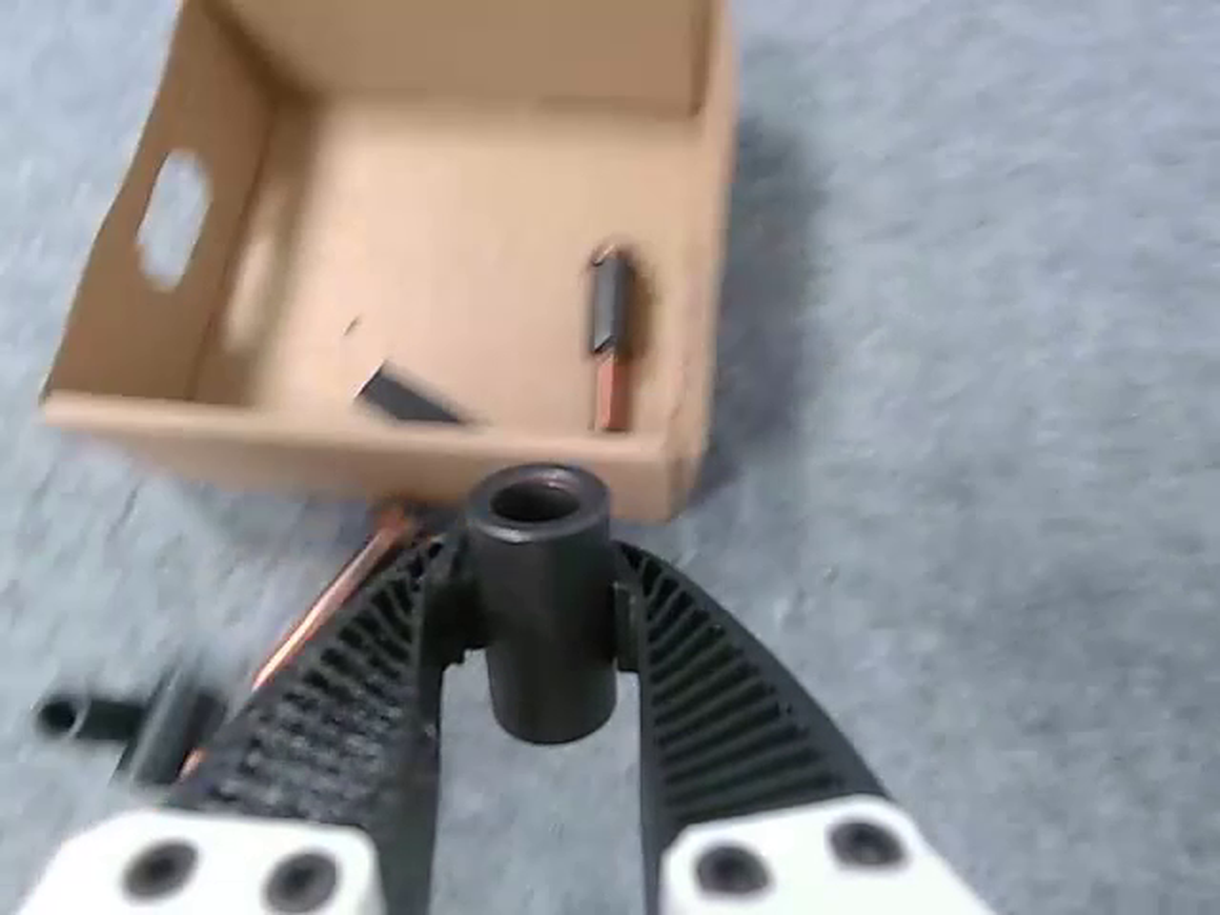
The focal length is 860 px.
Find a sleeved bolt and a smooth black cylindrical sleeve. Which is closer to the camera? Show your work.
Sleeved bolt: pixel (610, 336), depth ~ 29.0 cm
Smooth black cylindrical sleeve: pixel (538, 630), depth ~ 12.2 cm
Comparison: 12.2 < 29.0
Closer: smooth black cylindrical sleeve
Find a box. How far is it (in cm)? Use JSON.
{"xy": [344, 447], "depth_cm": 24.1}
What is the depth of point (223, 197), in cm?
31.8
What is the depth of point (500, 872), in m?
0.251
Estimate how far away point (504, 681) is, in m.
0.129
